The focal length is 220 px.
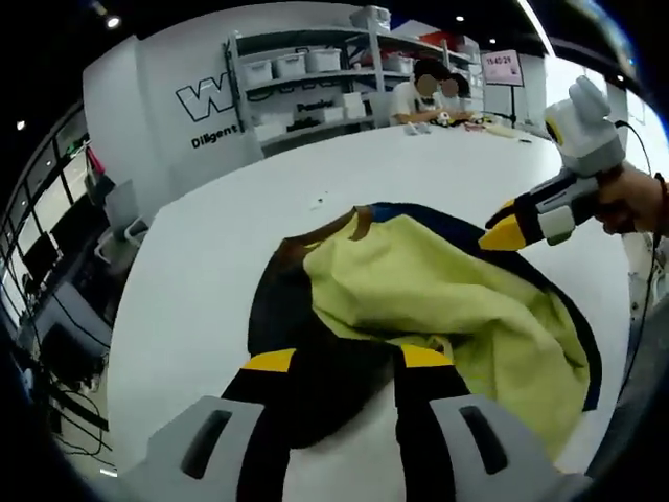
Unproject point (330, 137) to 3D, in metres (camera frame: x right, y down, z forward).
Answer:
(-0.107, -1.408, 2.505)

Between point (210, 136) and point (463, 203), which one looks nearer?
point (463, 203)

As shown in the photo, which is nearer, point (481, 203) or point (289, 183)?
point (481, 203)

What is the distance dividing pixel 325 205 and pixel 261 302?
240mm

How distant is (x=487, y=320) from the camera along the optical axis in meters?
0.130

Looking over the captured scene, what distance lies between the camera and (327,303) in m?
0.211

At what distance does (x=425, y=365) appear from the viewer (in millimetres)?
83

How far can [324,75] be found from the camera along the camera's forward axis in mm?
1660

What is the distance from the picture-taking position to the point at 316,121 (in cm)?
194.5

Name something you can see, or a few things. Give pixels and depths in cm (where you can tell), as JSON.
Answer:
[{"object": "white table", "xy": [209, 261], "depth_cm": 32.9}, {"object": "garment", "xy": [418, 282]}]

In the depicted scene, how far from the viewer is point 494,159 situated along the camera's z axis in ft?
1.788

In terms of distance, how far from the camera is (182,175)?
1866 mm

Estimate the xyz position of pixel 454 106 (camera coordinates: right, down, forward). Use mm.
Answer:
(880, -1109, 1264)

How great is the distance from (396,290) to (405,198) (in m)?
0.266

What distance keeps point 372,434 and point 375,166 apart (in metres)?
0.563

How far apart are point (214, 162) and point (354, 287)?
2547mm

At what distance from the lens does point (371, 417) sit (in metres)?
0.133

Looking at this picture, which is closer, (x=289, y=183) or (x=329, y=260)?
(x=329, y=260)
